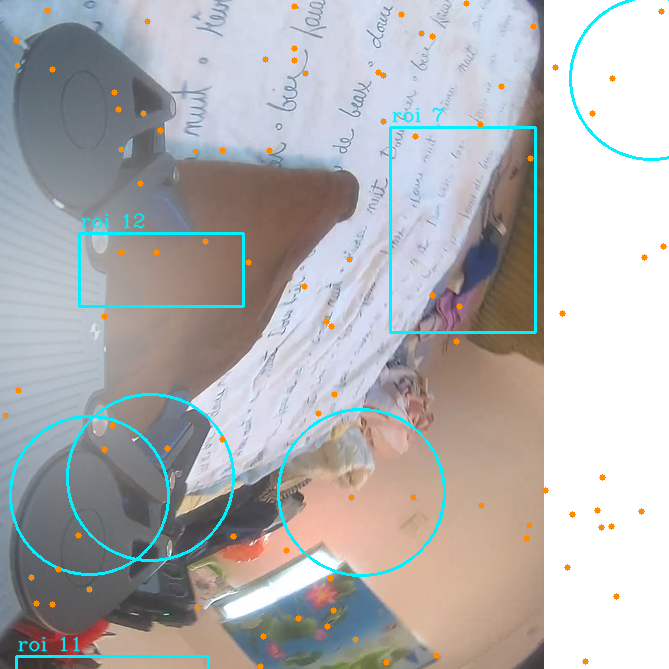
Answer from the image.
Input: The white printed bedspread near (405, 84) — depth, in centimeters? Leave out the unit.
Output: 19.7
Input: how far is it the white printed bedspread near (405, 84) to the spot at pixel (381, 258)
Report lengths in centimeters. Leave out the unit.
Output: 21.5
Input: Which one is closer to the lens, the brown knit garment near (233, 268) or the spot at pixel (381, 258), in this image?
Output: brown knit garment near (233, 268)
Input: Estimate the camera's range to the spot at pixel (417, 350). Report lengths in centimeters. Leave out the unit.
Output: 113.1
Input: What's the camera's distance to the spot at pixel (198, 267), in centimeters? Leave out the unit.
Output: 20.0
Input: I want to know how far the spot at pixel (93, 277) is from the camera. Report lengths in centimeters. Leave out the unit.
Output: 5.9
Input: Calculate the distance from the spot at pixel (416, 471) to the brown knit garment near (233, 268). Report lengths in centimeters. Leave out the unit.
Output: 207.7
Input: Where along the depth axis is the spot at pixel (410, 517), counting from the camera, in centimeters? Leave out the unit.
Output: 163.0
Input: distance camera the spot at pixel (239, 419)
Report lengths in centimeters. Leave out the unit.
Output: 43.7
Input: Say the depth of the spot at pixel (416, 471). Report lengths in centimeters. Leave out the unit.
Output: 172.6
